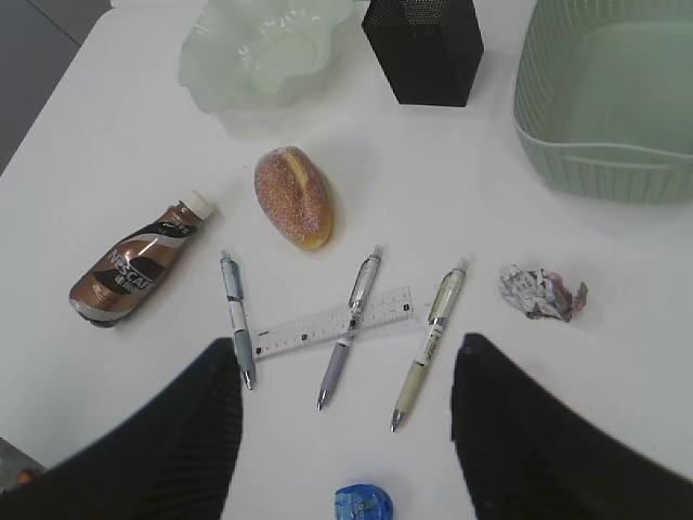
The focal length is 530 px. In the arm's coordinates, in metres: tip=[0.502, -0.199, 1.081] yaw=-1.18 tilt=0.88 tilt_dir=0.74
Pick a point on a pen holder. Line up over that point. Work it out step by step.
Pen holder: at (427, 43)
Spot straight below the gripper: (501, 421)
Gap right in the image: about -0.017 m
Gap up in the image: about 0.299 m
Image right, in the arm's axes = (cos(yaw), sin(yaw)) = (cos(-1.18), sin(-1.18)) = (0.381, -0.925)
Image up, in the arm's axes = (-sin(yaw), cos(yaw)) = (0.925, 0.381)
Move = gap right * image right + gap up * image up = -0.017 * (0.381, -0.925) + 0.299 * (0.925, 0.381) = (0.270, 0.130) m
New position = tip + move = (0.502, -0.199) + (0.270, 0.130) = (0.772, -0.069) m
Distance to move = sqrt(0.270^2 + 0.130^2) = 0.300 m
Lined up already (within 0.02 m)? 0.300 >= 0.02, so no
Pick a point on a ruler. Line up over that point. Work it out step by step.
Ruler: at (388, 308)
Spot straight below the gripper: (501, 421)
Gap right in the image: about -0.079 m
Gap up in the image: about 0.091 m
Image right, in the arm's axes = (cos(yaw), sin(yaw)) = (cos(-1.18), sin(-1.18)) = (0.381, -0.925)
Image up, in the arm's axes = (-sin(yaw), cos(yaw)) = (0.925, 0.381)
Move = gap right * image right + gap up * image up = -0.079 * (0.381, -0.925) + 0.091 * (0.925, 0.381) = (0.054, 0.108) m
New position = tip + move = (0.502, -0.199) + (0.054, 0.108) = (0.556, -0.091) m
Distance to move = sqrt(0.054^2 + 0.108^2) = 0.121 m
Lined up already (within 0.02 m)? 0.121 >= 0.02, so no
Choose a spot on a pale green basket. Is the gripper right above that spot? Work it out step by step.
Pale green basket: at (602, 108)
Spot straight below the gripper: (501, 421)
Gap right in the image: about 0.112 m
Gap up in the image: about 0.249 m
Image right, in the arm's axes = (cos(yaw), sin(yaw)) = (cos(-1.18), sin(-1.18)) = (0.381, -0.925)
Image up, in the arm's axes = (-sin(yaw), cos(yaw)) = (0.925, 0.381)
Move = gap right * image right + gap up * image up = 0.112 * (0.381, -0.925) + 0.249 * (0.925, 0.381) = (0.273, -0.009) m
New position = tip + move = (0.502, -0.199) + (0.273, -0.009) = (0.775, -0.208) m
Distance to move = sqrt(0.273^2 + (-0.009)^2) = 0.273 m
Lined up (within 0.02 m)? 0.273 >= 0.02, so no
